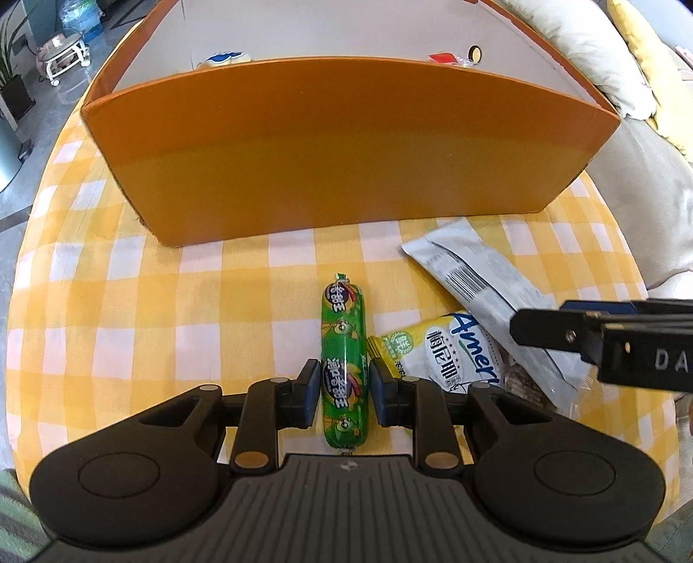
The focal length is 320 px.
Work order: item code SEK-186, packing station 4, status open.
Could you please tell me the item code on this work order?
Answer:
The item code on the work order is SEK-186.
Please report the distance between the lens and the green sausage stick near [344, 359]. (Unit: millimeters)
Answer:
143 mm
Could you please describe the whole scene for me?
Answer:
A black gripper is reaching over a table towards a slim green wrapped stick, with a few other packets lying to the right of it. An open box stands behind them with a few items inside, and part of another dark arm or gripper comes in from the right. Cushions and a grey floor can be seen in the background.
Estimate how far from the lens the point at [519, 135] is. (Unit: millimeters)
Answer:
144 mm
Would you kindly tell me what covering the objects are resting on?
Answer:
A yellow and white checked tablecloth
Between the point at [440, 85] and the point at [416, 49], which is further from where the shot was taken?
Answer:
the point at [416, 49]
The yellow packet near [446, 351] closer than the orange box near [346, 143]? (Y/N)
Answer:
N
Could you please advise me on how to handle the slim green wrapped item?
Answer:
Please grip it gently around the middle so that it isn't squashed and its wrapper isn't torn.
